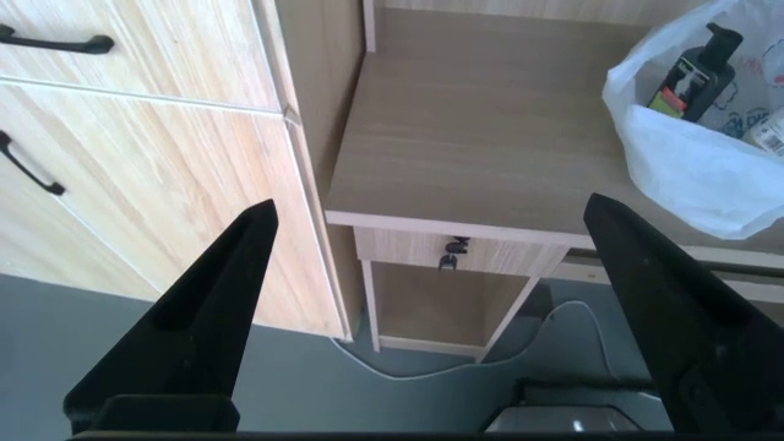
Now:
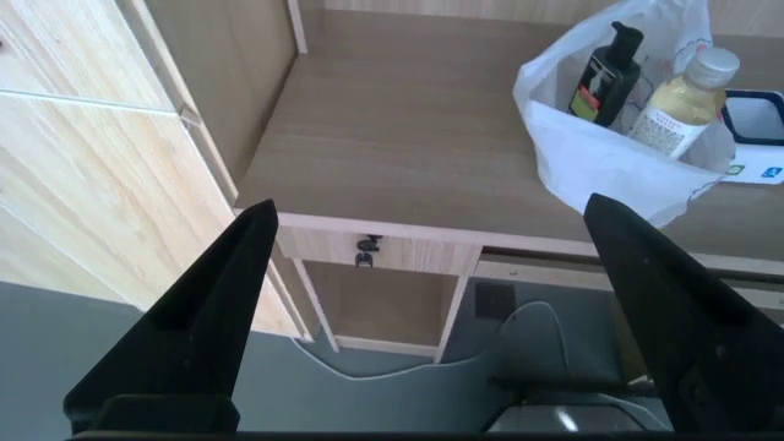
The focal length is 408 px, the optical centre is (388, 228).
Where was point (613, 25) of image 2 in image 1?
[708, 26]
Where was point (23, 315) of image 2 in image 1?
[59, 314]
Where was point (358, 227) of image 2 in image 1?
[446, 229]
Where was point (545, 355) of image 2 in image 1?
[586, 355]
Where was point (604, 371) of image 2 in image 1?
[643, 371]
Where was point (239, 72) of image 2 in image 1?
[326, 72]
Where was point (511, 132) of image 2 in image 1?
[591, 134]
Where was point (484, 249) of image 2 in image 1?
[570, 251]
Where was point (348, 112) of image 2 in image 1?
[426, 112]
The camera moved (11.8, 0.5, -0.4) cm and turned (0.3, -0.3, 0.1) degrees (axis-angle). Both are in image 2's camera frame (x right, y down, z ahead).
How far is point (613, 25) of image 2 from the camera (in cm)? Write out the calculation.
In image 1: (708, 26)
Lens distortion: small
With the camera's turn undone = (708, 26) rotated by (-0.3, 0.3, -0.1) degrees = (710, 27)
Disparity in x = 710 − 613 = 97 px
Pixels from centre = 710 − 388 = 322 px
Depth = (focal length × move right − pixels from centre × move ahead) ÷ disparity = (408 × 11.8 − 322 × (-0.4)) ÷ 97 = (4814.4 − (-128.8)) ÷ 97 = 4943.2 ÷ 97 = 51.0 cm
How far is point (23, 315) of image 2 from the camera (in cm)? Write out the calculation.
In image 1: (59, 314)
Lens distortion: small
With the camera's turn undone = (59, 314) rotated by (-0.3, 0.3, -0.1) degrees = (62, 316)
Disparity in x = 62 − 23 = 39 px
Pixels from centre = 62 − 388 = -326 px
Depth = (focal length × move right − pixels from centre × move ahead) ÷ disparity = (408 × 11.8 − (-326) × (-0.4)) ÷ 39 = (4814.4 − 130.4) ÷ 39 = 4684 ÷ 39 = 120.1 cm
